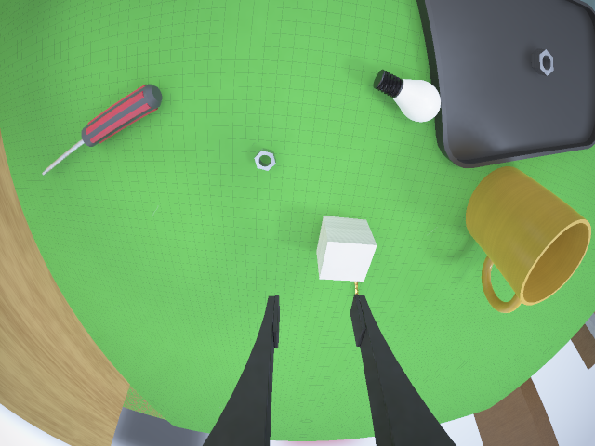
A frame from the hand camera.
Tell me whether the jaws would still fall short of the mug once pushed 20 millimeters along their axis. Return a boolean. true
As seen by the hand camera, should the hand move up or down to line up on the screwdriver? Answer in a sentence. To face the screwdriver head-on, the arm should shift in its camera frame up.
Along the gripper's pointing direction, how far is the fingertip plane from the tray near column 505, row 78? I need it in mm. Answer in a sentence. Moving straight along its axis, the tool tip reaches the level of the tray after 95 millimeters.
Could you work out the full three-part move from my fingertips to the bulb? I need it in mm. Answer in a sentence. I can touch the bulb with my fingertips by moving 58 millimeters right, 81 millimeters up and 75 millimeters forward.
